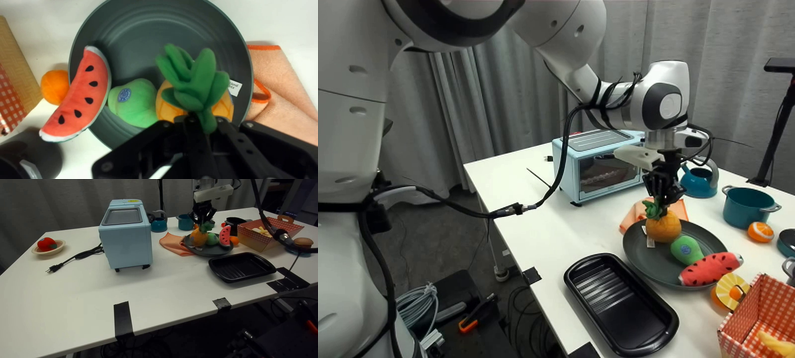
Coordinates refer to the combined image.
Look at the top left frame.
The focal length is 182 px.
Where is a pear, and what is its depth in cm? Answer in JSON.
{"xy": [134, 104], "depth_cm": 22.5}
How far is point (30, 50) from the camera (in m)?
0.292
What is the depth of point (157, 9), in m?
0.228
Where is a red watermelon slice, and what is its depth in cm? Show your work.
Pixel: (82, 96)
Edges: (59, 141), (105, 57)
Apparent size = √((105 - 59)² + (141 - 57)²) = 96 px
Physical size ≈ 12.1 cm
Depth = focal length · physical size / apparent size = 182 · 12.1 / 96 = 22.9 cm
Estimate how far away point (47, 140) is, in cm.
22.4
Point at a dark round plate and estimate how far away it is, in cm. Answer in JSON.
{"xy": [148, 44], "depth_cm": 25.4}
